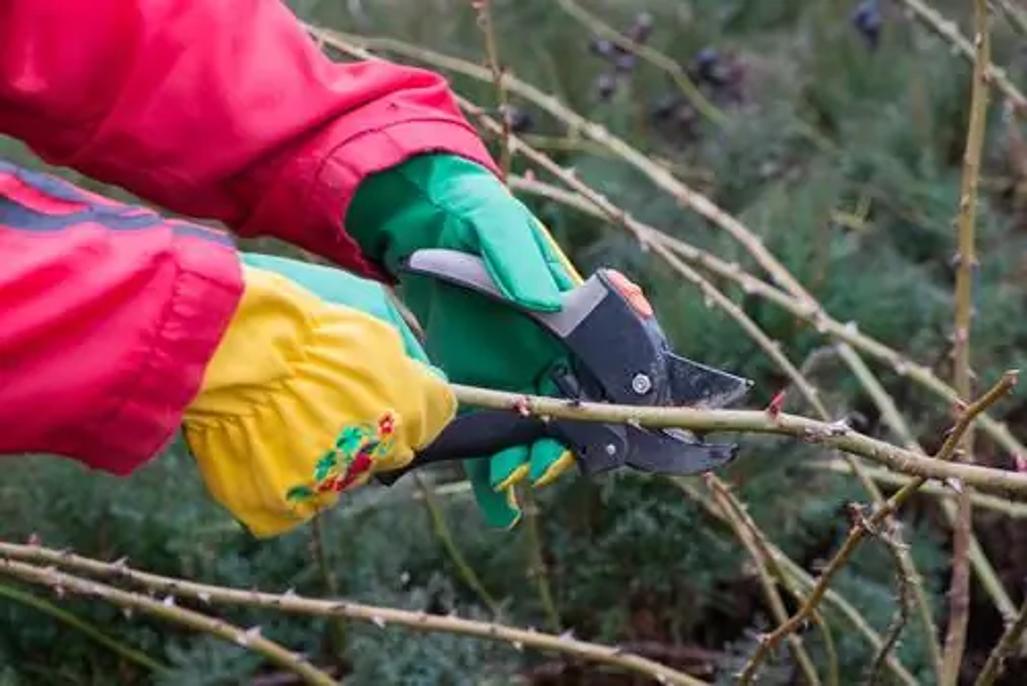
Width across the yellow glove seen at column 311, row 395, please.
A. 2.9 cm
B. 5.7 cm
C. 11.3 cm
C
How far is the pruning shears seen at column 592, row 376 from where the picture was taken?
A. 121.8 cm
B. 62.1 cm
A
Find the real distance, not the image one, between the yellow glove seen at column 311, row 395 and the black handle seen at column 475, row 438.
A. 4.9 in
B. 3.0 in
A
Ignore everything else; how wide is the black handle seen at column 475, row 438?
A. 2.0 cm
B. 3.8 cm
A
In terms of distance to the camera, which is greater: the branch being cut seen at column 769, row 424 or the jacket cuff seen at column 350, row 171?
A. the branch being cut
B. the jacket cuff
B
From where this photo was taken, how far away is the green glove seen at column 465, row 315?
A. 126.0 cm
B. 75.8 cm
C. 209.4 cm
A
